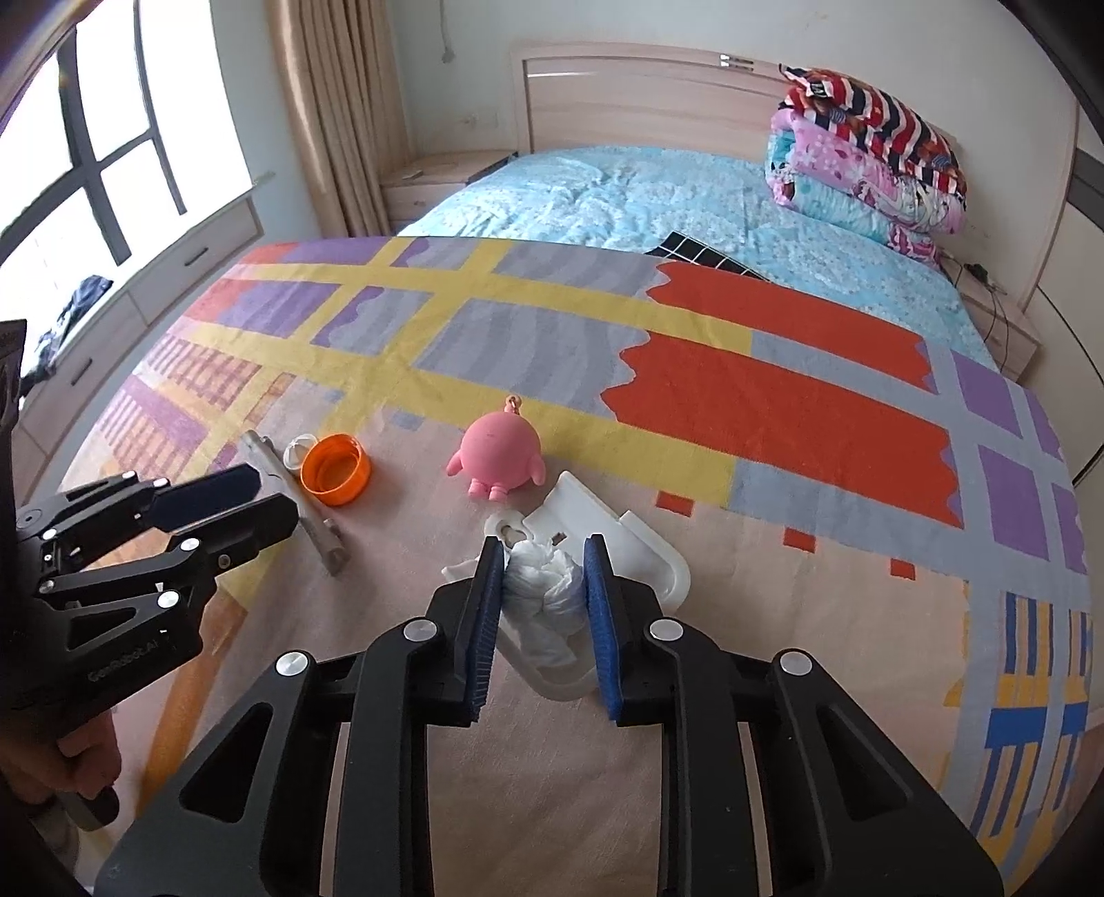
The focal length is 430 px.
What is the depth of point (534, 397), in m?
0.185
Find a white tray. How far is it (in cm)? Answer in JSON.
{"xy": [642, 546], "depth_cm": 11.8}
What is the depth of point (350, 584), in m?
0.141
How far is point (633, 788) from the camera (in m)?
0.095
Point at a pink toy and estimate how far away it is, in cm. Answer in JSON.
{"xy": [499, 454], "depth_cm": 14.5}
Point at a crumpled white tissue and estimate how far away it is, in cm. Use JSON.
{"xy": [542, 594], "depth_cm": 11.2}
